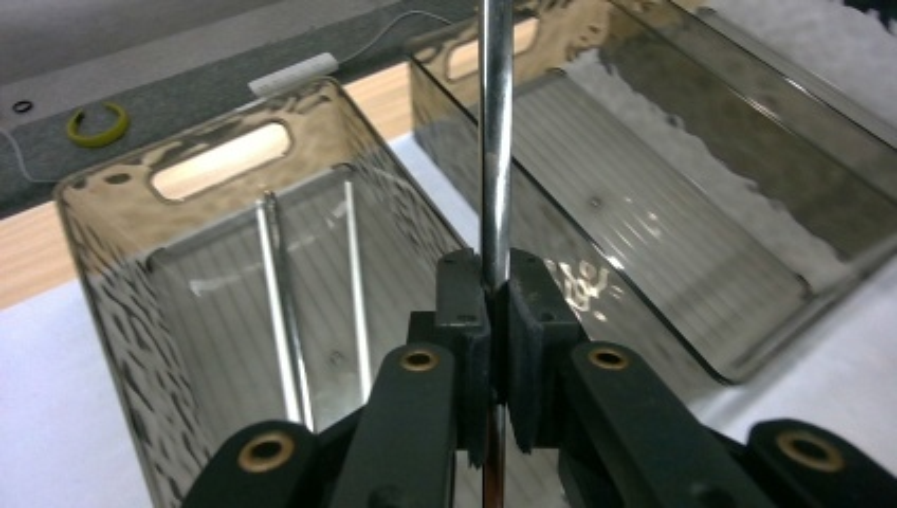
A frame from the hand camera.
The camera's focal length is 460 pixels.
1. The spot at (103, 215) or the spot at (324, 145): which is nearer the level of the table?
The spot at (324, 145)
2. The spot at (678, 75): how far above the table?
59mm
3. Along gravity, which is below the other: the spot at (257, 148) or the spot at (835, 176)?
The spot at (257, 148)
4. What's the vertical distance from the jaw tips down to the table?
159mm
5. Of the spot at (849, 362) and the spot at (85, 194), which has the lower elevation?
The spot at (849, 362)
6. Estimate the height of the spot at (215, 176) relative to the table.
36mm
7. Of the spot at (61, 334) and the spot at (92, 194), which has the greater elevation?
The spot at (92, 194)
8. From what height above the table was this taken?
259mm
